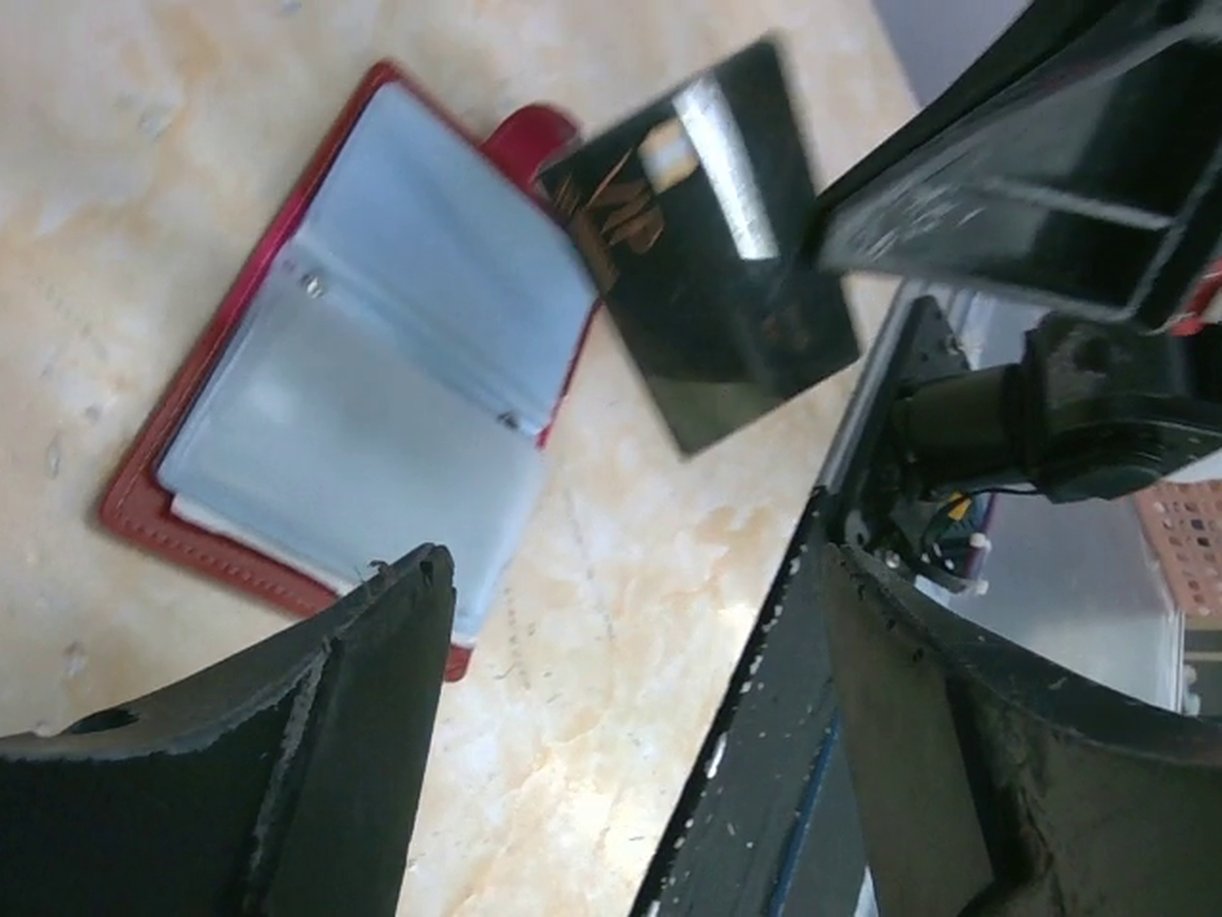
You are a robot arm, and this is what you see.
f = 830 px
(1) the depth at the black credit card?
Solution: 6.8in
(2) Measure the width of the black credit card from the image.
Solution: 2.0in
